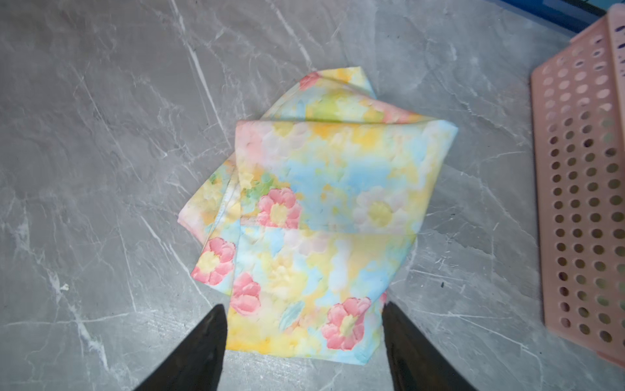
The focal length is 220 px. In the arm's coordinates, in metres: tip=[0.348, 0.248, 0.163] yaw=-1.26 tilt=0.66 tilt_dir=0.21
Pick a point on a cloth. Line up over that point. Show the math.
Cloth: pixel (307, 215)
Where the gripper would land: (297, 273)
Gap right in the image ≈ 0.009 m
Gap up in the image ≈ 0.051 m
Image right, in the arm's axes = (cos(yaw), sin(yaw)) = (cos(-1.26), sin(-1.26)) = (0.306, -0.952)
Image up, in the arm's axes = (-sin(yaw), cos(yaw)) = (0.952, 0.306)
Move = gap right × image right + gap up × image up = 0.009 × (0.306, -0.952) + 0.051 × (0.952, 0.306) = (0.051, 0.007) m
Target = tip + move = (0.348, 0.248) + (0.051, 0.007) = (0.399, 0.255) m
Length of the move = √(0.051² + 0.007²) = 0.051 m
Lined up to begin with (within 0.02 m)? 0.051 ≥ 0.02, so no
